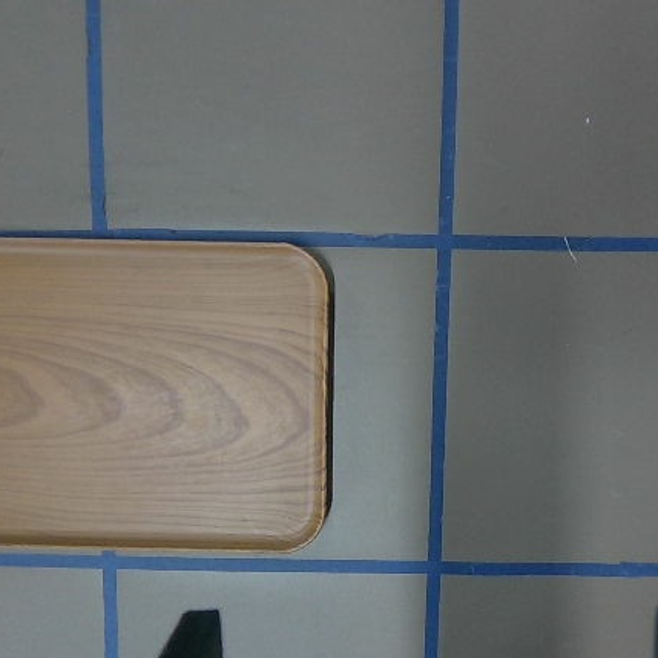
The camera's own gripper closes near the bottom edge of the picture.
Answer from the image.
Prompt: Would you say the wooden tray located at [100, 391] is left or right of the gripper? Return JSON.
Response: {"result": "left"}

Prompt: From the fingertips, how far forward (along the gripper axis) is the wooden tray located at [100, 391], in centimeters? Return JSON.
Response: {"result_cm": 35.6}

